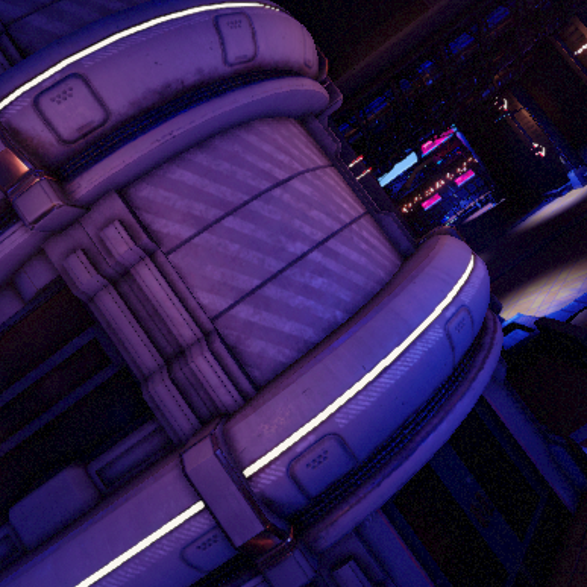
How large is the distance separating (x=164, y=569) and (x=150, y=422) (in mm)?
1627

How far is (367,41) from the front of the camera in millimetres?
12907

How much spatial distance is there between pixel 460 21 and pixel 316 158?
38.0 ft

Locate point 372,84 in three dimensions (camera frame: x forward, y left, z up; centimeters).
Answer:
(1582, -261, 703)

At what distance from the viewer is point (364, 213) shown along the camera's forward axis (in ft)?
26.5

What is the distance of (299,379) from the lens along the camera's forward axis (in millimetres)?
5295

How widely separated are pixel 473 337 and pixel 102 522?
487cm

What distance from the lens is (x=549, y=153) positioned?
3115cm

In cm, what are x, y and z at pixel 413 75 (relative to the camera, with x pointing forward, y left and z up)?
(1677, -420, 776)

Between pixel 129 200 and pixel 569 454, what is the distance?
8.06m

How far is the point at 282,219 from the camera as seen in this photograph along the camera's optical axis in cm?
639

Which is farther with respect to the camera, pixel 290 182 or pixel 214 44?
pixel 290 182

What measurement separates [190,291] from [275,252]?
1203 millimetres

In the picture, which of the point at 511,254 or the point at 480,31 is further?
the point at 511,254

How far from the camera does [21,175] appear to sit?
16.4 ft

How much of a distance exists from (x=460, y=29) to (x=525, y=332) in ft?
33.6

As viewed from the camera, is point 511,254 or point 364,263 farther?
point 511,254

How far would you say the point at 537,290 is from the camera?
59.8 feet

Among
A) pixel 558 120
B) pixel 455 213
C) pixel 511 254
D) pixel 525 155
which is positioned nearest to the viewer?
pixel 511 254

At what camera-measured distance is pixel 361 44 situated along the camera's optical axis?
12.9m

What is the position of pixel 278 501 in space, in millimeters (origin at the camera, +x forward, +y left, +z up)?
(5107, 172, -2064)

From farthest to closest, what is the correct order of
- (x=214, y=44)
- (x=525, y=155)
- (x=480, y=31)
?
(x=525, y=155)
(x=480, y=31)
(x=214, y=44)

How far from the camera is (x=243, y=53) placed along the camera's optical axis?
239 inches
